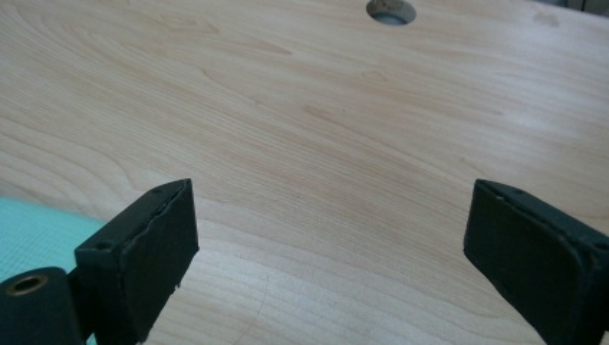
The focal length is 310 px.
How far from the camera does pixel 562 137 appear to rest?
0.229 meters

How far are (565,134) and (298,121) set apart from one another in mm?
199

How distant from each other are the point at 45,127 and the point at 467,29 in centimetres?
36.1

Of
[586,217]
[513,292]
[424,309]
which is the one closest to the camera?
[513,292]

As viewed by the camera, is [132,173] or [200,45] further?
[200,45]

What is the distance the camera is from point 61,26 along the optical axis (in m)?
0.277

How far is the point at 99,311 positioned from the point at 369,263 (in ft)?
0.458

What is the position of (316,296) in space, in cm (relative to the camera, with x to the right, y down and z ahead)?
(0.7, 6.6, 16.5)

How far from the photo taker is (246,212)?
0.620 feet

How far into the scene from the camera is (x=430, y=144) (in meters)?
0.221

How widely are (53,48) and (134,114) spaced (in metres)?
0.113

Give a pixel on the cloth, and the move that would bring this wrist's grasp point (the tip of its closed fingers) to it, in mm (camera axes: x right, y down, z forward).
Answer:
(35, 232), offset (-145, 24, 44)

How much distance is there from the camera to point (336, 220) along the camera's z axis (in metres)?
0.188

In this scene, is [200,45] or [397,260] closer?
[397,260]

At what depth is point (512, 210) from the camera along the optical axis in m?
0.074

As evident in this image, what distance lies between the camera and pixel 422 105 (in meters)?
0.240

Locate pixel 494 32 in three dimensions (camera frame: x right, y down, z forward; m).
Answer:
(0.181, -0.132, 0.293)

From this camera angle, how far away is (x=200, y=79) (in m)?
0.247
